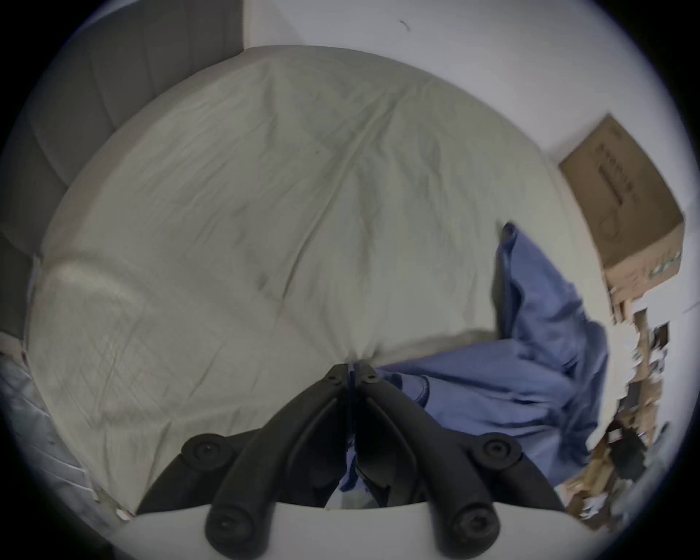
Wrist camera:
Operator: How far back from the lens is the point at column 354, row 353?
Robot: ~133 mm
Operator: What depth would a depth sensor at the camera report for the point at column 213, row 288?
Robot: ~124 mm
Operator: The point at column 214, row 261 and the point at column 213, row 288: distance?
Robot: ~20 mm
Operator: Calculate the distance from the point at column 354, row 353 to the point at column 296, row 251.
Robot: ~82 mm
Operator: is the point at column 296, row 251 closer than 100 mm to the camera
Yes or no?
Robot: no
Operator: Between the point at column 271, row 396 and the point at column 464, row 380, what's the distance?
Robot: ~151 mm
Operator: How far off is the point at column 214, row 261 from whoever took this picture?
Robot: ~129 mm
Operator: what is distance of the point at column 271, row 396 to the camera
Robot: ~112 mm
